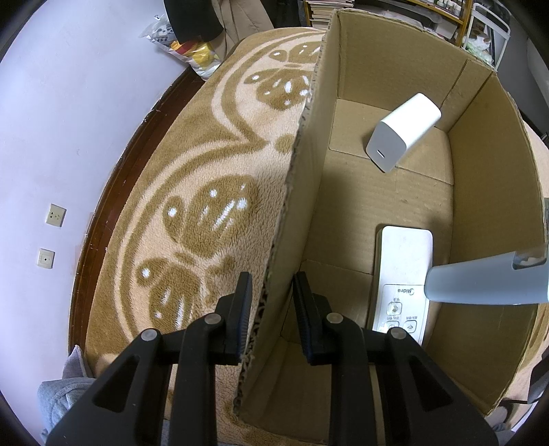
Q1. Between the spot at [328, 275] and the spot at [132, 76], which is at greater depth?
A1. spot at [132, 76]

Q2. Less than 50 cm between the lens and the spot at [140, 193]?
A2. yes

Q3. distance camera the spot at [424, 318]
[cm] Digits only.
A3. 11.9

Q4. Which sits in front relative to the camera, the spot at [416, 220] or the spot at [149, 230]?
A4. spot at [416, 220]

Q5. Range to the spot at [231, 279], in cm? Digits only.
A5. 17.6

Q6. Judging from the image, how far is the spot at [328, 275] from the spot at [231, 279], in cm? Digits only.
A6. 8.1

